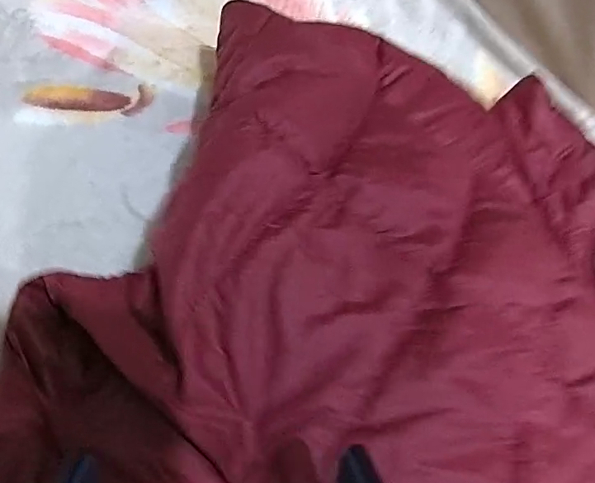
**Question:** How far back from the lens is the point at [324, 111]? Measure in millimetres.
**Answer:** 230 mm

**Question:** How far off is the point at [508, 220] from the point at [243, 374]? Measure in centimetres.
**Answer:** 18 cm

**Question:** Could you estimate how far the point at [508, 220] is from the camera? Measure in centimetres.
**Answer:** 26 cm

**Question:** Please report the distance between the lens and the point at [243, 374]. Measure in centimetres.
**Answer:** 14 cm

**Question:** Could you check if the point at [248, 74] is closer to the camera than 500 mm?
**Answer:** Yes

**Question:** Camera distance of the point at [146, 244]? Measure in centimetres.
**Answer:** 18 cm

